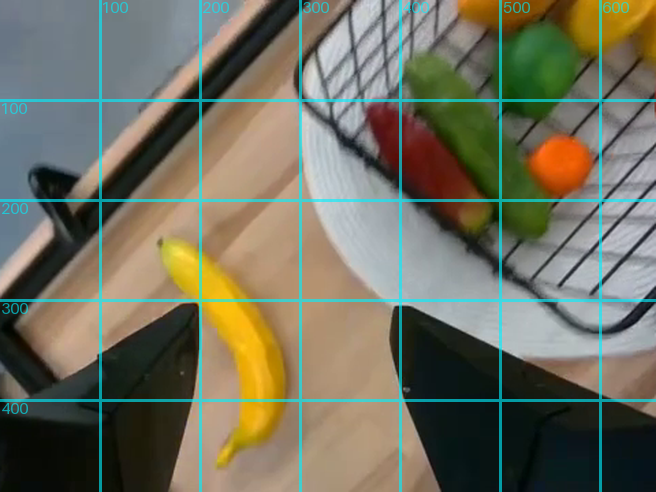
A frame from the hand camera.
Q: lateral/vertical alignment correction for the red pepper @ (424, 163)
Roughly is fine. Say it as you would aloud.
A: Eleven centimetres to the right, zero centimetres up
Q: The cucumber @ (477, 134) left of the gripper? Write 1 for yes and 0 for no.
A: 0
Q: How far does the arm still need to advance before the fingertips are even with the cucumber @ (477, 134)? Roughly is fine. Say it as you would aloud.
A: Twenty-three centimetres
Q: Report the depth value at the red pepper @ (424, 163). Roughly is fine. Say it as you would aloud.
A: Thirty-three centimetres
